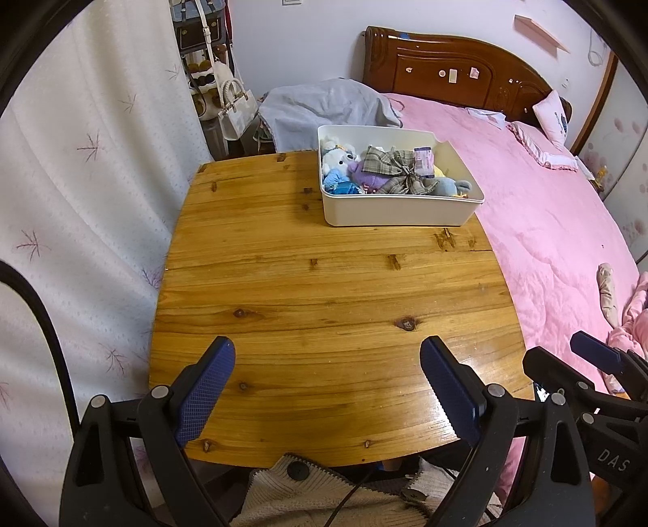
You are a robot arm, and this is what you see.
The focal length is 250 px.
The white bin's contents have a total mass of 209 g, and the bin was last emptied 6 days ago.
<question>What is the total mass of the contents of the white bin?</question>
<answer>The total mass of the contents is 209 g.</answer>
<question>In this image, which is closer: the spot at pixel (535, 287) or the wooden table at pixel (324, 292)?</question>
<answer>the wooden table at pixel (324, 292)</answer>
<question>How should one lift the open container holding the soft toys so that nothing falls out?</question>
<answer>Keep it level, gripping both ends.</answer>
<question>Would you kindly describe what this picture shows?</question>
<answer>The picture shows a bedroom in which a white bin of soft toys rests on a wooden table beside a bed with pink bedding, with black gripper arms visible in the foreground.</answer>
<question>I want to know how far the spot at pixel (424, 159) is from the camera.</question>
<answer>0.433 m</answer>
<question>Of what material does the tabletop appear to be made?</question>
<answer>Knotty, varnished wood.</answer>
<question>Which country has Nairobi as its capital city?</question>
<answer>Kenya.</answer>
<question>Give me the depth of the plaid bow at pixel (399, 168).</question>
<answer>0.435 m</answer>
